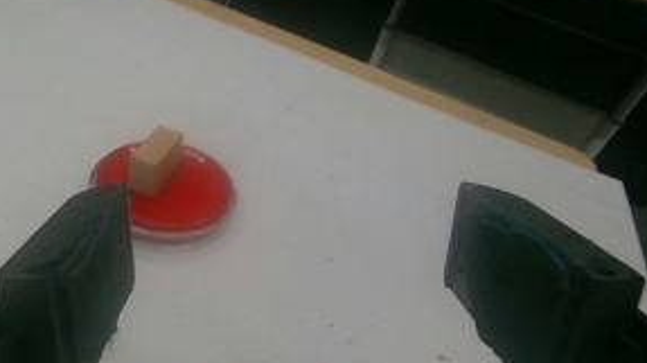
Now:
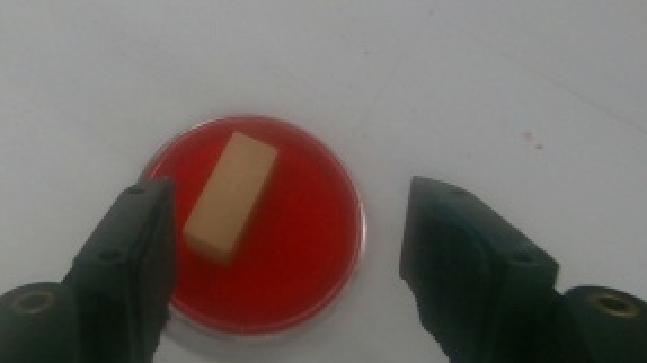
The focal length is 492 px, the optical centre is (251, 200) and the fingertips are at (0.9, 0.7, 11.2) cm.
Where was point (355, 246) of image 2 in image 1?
[232, 198]
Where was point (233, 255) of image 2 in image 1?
[158, 192]
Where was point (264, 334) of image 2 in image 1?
[181, 233]
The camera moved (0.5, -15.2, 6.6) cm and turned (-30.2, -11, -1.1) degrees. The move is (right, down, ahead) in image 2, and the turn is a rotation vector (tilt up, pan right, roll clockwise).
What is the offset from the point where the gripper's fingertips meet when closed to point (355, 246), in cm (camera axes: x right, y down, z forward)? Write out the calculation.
Match in image 1: (232, 198)
Lens distortion: small
Without the rotation = (232, 198) rotated by (30.2, 11, 1.1) degrees = (337, -91)
Shift in y = -91 - 246 = -337 px
Pixels from centre = -91 - 200 = -291 px
Depth = (focal length * move down - pixels from centre * move ahead) / shift = (492 * (-15.2) - (-291) * 6.6) / (-337) = (-7478.4 - (-1920.6)) / (-337) = -5557.8 / (-337) = 16.5 cm
Right of the camera = (x - centre x) * depth / focal length = (355 - 251) * 16.5 / 492 = 3.5 cm
Down from the camera = (y - centre y) * depth / focal length = (246 - 200) * 16.5 / 492 = 1.5 cm
Offset = (right, down, depth) - fingertips = (3.5, 1.5, 16.5) - (0.9, 0.7, 11.2) = (2.6, 0.8, 5.3) cm
Would closing now pinch that exact spot? no
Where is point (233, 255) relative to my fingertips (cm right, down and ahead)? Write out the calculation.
Match in image 1: (158, 192)
Lens distortion: small
Without the rotation = (158, 192) rotated by (30.2, 11, 1.1) degrees = (252, -96)
Shift in y = -96 - 255 = -351 px
Pixels from centre = -96 - 200 = -296 px
Depth = (focal length * move down - pixels from centre * move ahead) / shift = (492 * (-15.2) - (-296) * 6.6) / (-351) = (-7478.4 - (-1953.6)) / (-351) = -5524.8 / (-351) = 15.7 cm
Right of the camera = (x - centre x) * depth / focal length = (233 - 251) * 15.7 / 492 = -0.6 cm
Down from the camera = (y - centre y) * depth / focal length = (255 - 200) * 15.7 / 492 = 1.8 cm
Offset = (right, down, depth) - fingertips = (-0.6, 1.8, 15.7) - (0.9, 0.7, 11.2) = (-1.5, 1.1, 4.5) cm
Would closing now pinch that exact spot? no
